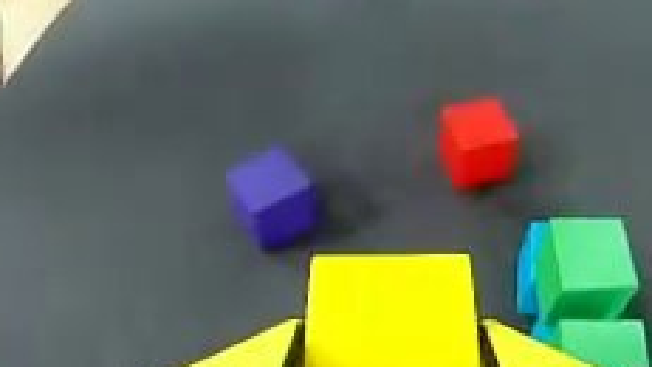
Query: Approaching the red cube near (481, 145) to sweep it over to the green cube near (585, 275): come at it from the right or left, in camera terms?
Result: left
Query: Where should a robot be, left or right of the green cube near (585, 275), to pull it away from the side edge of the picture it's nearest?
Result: left
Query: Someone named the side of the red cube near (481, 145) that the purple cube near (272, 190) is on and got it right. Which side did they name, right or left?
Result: left
